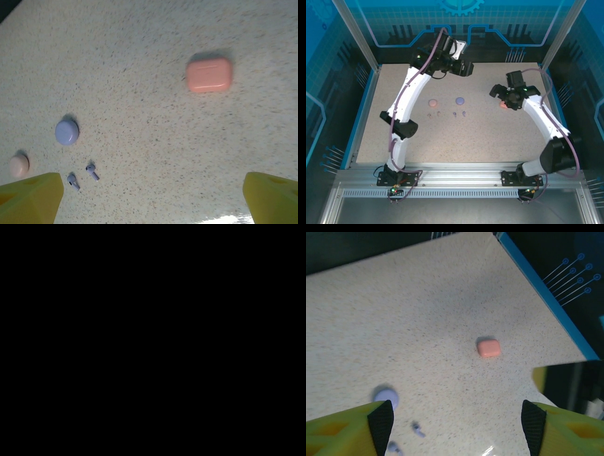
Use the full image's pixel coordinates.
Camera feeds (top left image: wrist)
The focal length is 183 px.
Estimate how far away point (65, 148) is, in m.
0.36
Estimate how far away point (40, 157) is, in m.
0.39
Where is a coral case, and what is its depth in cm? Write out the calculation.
Position in the image: (209, 74)
Opposite edges: (186, 76), (232, 73)
Span in pixels = √((232 − 186)² + (76 − 73)²) = 46 px
Actual span ≈ 5.8 cm
Distance = focal length × actual span / span in pixels = 183 × 5.8 / 46 = 23.1 cm
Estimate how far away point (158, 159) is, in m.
0.28
